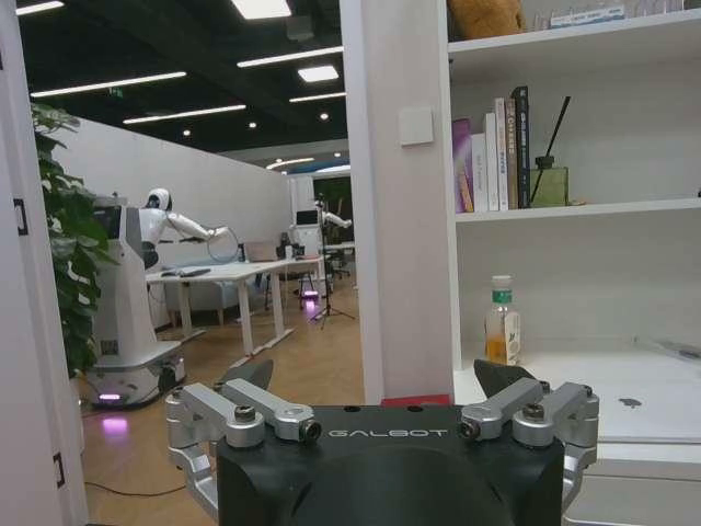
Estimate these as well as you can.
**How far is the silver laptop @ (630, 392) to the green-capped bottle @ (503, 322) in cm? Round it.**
Close to 26 cm.

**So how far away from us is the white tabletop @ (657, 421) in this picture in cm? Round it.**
Approximately 65 cm.

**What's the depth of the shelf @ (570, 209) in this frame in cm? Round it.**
86 cm, roughly.

